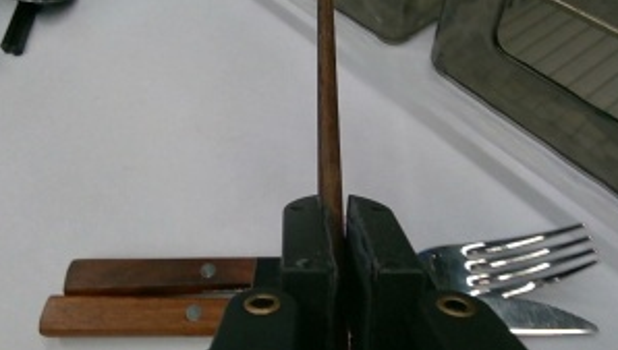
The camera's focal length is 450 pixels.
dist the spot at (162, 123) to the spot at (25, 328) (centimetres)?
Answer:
11.6
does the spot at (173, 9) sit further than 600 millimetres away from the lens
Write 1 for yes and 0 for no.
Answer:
0
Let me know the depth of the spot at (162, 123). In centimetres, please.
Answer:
23.8
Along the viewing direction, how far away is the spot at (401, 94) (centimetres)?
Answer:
23.6
